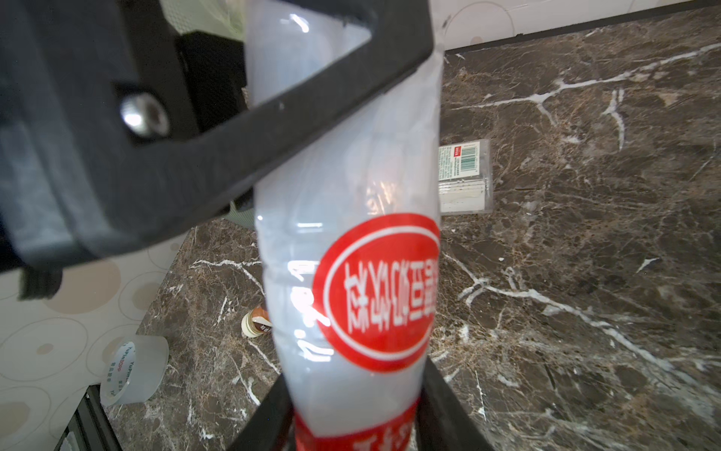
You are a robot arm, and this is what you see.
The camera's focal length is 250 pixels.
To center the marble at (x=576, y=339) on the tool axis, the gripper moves 17.7 cm to the right and 8.2 cm down.
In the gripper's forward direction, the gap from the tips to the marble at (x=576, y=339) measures 8.3 cm.
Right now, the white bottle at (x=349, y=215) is 6.4 cm from the gripper tips.
